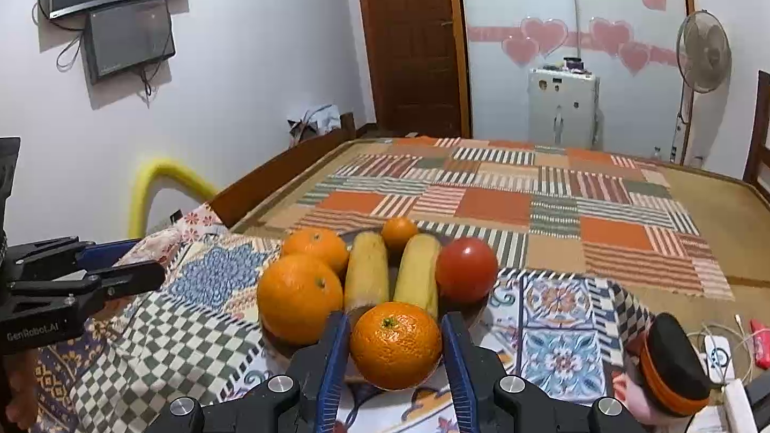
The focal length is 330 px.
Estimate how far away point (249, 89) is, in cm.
156.7
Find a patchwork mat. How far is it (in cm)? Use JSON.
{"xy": [509, 203], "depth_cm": 80.2}
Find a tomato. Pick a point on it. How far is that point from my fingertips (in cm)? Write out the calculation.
Where the fingertips would meet: at (395, 333), depth ≈ 12.9 cm
Tomato: at (466, 270), depth ≈ 23.0 cm
Forward = object depth - fingertip depth = 23.0 - 12.9 = 10.1 cm
Right of the fingertips ≈ 5.2 cm
Down from the fingertips ≈ -1.6 cm
Total distance = sqrt(forward^2 + right^2 + down^2) = sqrt(10.1^2 + 5.2^2 + (-1.6)^2) = 11.5 cm
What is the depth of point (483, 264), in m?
0.230
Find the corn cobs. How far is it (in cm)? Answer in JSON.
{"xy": [367, 273], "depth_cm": 26.0}
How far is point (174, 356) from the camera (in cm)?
25.1
